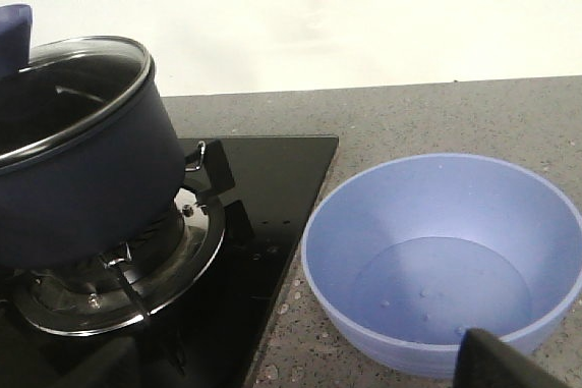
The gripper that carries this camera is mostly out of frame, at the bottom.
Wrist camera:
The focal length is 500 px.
Prompt: At what distance from the camera does the blue knob appear? Tell me briefly.
Response: 11.3 inches or so.

Prompt: Work out how far the lighter blue bowl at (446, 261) is from the camera's viewpoint. Answer in a sentence.
Response: Its depth is about 13.1 inches.

Prompt: How far away does the dark blue pot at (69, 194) sit from the point where this was shot? Answer in a sentence.
Response: The depth is 11.6 inches.

